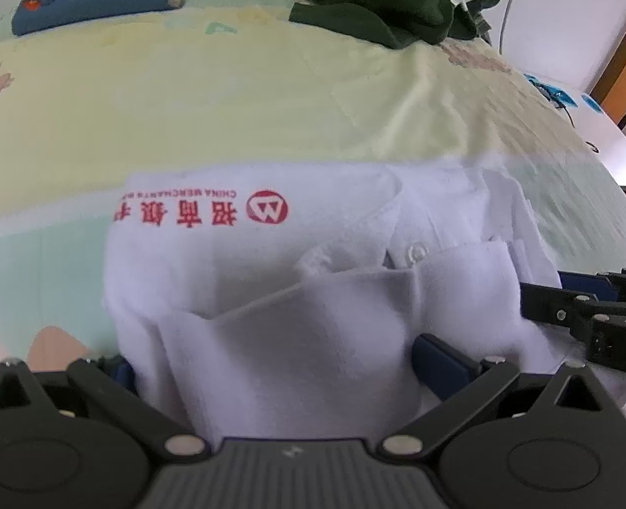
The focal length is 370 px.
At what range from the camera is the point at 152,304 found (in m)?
0.114

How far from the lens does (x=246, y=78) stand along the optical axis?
0.285 meters

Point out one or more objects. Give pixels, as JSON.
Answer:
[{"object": "clear button", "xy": [415, 252]}]

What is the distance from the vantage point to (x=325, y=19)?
15.04 inches

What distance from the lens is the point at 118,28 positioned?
315 mm

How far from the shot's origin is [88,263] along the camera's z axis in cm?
16.6

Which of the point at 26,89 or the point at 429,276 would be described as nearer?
the point at 429,276

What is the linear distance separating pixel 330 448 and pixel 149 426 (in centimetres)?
3.7

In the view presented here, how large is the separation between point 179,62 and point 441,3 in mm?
357

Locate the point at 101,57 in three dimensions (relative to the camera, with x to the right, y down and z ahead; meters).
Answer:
(-0.201, -0.189, 0.276)

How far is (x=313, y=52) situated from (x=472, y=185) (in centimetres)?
22.3

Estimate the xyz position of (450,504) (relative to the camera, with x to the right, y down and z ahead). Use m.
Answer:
(0.023, 0.040, 0.047)

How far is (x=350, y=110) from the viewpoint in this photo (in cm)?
28.1

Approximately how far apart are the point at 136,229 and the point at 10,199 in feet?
0.442

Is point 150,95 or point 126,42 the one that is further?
point 126,42

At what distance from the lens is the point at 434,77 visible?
1.159ft

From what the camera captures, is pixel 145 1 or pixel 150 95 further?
pixel 145 1

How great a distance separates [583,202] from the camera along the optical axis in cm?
28.8
